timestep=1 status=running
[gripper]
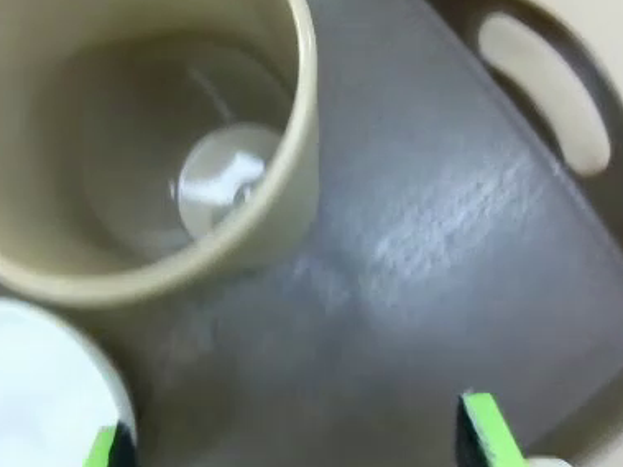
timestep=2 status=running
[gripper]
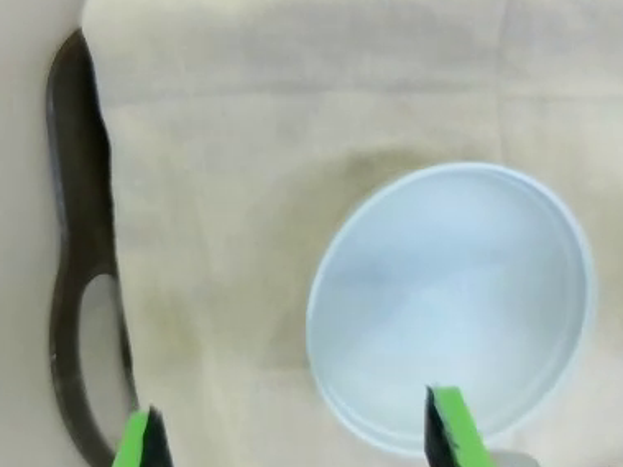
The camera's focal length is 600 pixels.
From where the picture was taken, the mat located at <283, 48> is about 22.3 centimeters away.
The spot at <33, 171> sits 22.4 centimeters from the camera.
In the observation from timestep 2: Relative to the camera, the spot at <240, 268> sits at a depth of 24.6 centimeters.
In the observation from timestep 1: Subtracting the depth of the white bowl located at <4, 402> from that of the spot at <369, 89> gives 3.9 centimeters.
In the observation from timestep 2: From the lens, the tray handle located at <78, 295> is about 23.6 centimeters away.
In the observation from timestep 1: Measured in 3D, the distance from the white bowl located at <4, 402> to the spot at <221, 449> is 10.0 centimeters.
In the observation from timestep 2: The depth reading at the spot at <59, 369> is 24.2 centimeters.
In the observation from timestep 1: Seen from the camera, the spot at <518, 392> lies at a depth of 26.6 centimeters.
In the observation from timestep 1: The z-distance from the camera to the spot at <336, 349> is 26.3 centimeters.
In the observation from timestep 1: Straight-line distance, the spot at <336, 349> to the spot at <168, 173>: 10.7 centimeters.
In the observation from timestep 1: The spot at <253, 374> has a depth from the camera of 26.0 centimeters.
